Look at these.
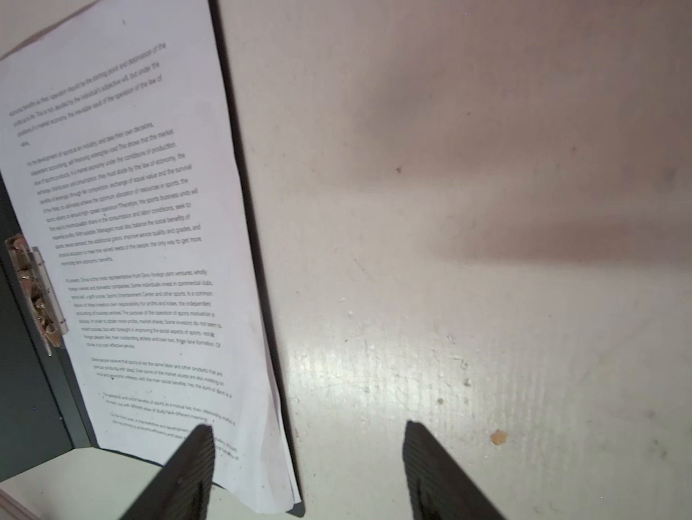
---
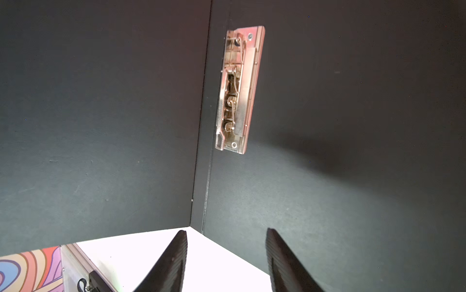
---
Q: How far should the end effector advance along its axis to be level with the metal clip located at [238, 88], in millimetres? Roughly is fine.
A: 88
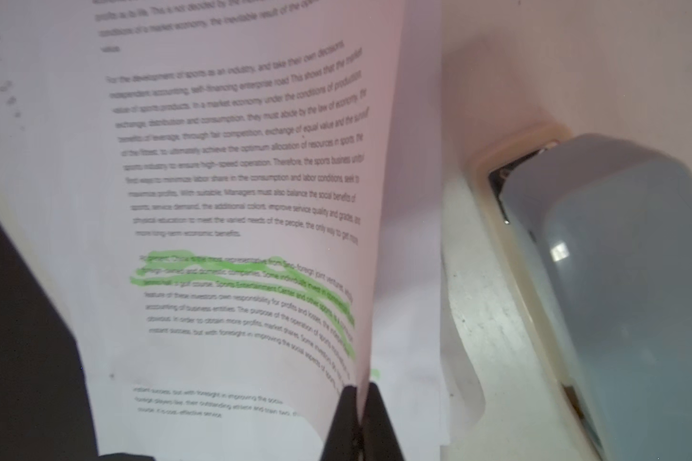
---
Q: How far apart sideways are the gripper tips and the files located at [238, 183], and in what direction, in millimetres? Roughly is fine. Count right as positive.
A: -56
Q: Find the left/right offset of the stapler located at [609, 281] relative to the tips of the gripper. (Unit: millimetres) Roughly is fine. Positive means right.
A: 63
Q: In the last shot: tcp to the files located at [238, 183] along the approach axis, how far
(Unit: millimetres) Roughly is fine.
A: 84
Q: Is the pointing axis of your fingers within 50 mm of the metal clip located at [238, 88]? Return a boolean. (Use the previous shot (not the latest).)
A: False
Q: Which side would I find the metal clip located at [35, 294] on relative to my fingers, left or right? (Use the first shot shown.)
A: left
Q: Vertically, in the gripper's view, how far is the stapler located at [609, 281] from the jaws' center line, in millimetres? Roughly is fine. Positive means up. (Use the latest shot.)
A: 39
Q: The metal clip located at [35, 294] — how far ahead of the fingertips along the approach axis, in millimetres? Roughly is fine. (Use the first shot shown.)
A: 176
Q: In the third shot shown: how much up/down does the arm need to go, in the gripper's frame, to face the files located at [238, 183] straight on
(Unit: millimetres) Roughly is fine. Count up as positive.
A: 33
